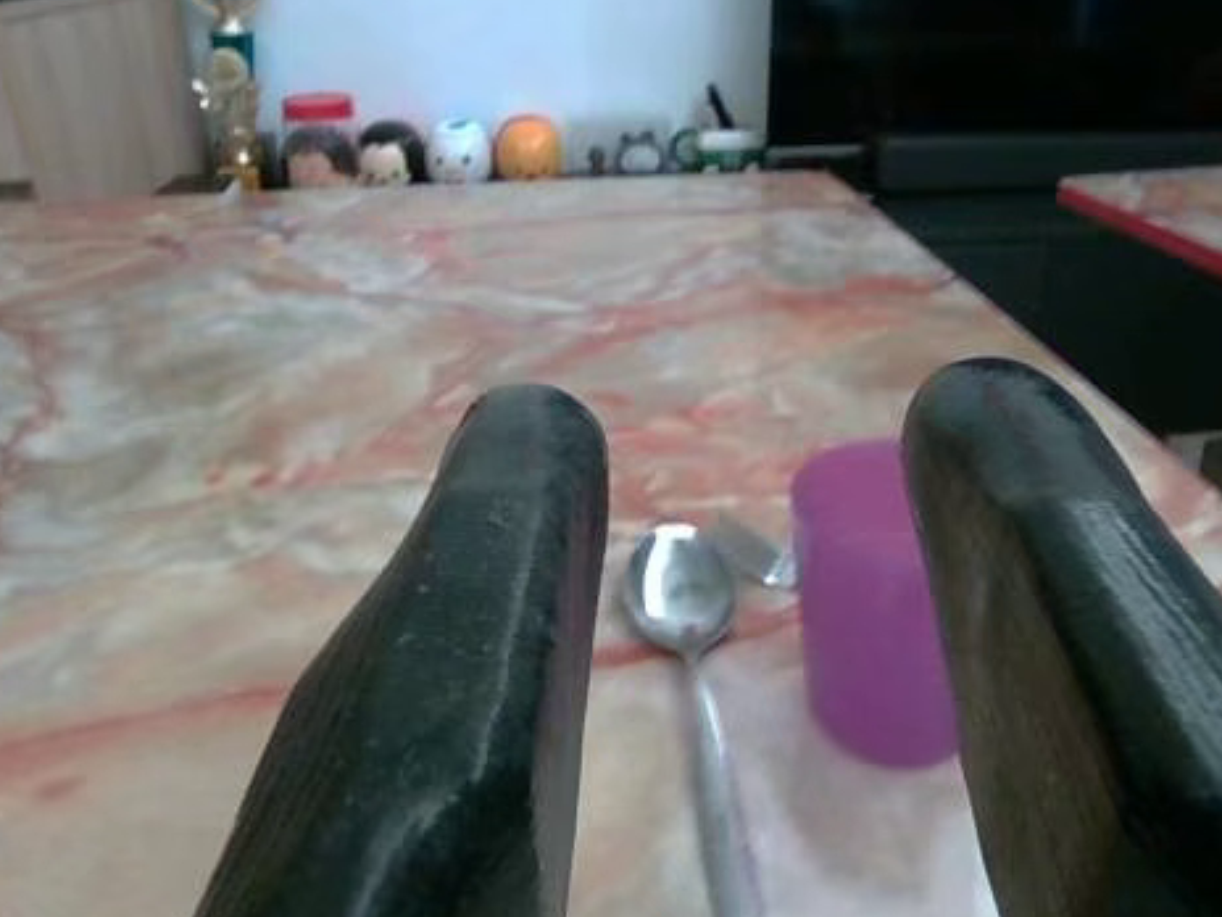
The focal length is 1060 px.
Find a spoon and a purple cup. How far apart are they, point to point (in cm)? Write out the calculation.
Spoon: pixel (680, 594), depth ≈ 38.8 cm
Purple cup: pixel (878, 694), depth ≈ 31.5 cm
Offset in the image plane ≈ 6.2 cm
Depth offset = 38.8 − 31.5 = 7.3 cm
Distance = √(offset in the image plane² + depth offset²) = √(6.2² + 7.3²) = 9.6 cm
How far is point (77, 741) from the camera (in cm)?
34.1
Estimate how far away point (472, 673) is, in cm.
6.2
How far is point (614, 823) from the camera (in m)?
0.31
